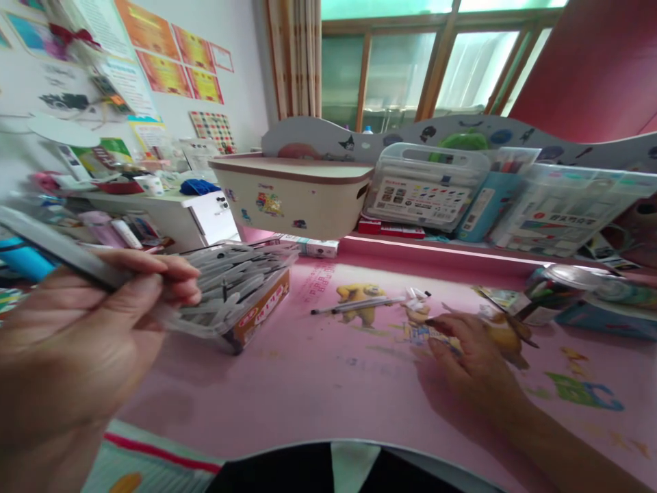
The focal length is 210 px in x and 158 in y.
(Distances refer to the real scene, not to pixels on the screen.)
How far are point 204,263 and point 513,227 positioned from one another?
44.0 cm

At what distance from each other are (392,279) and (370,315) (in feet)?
0.427

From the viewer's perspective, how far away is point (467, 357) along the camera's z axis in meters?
0.228

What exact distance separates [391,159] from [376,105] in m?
2.340

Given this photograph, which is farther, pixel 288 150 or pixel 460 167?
pixel 288 150

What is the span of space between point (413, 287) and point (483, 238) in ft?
0.595

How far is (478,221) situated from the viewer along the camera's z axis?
333mm

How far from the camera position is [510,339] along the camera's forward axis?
33.0 centimetres

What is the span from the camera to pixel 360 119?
81.18 inches

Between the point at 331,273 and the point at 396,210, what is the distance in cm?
23.5

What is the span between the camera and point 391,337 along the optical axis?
1.096 feet

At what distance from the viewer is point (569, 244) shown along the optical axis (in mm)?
291

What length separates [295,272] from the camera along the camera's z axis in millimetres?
486

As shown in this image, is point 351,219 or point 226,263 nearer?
point 226,263

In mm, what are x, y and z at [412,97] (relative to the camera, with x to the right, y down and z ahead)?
(796, -1872, 1932)

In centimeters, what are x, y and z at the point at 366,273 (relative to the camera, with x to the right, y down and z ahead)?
(8.9, 8.4, 48.7)

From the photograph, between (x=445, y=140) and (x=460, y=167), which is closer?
(x=460, y=167)

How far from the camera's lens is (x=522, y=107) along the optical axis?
5.044ft

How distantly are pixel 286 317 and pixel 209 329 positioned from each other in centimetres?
15.7

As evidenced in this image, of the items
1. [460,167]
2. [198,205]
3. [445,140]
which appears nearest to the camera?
[460,167]

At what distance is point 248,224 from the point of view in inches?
14.52

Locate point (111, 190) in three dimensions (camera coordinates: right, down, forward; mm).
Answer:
(-792, -273, 815)

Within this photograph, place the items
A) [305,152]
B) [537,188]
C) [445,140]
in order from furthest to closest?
[305,152], [445,140], [537,188]
